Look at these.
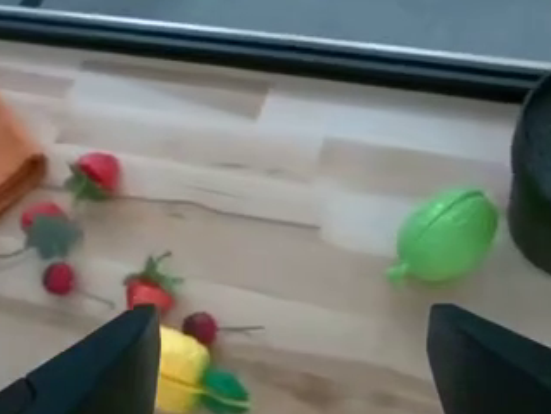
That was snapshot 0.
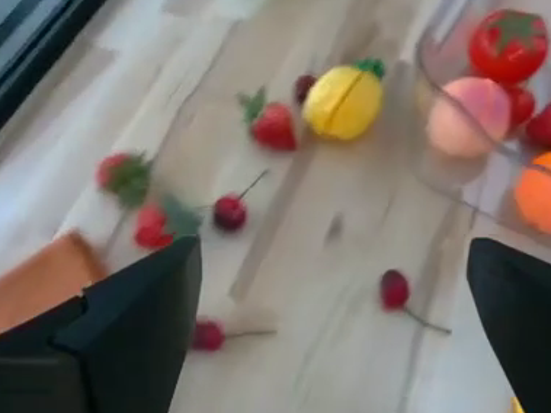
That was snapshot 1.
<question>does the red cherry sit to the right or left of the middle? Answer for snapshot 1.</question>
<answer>Right.</answer>
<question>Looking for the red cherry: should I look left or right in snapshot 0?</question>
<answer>Left.</answer>
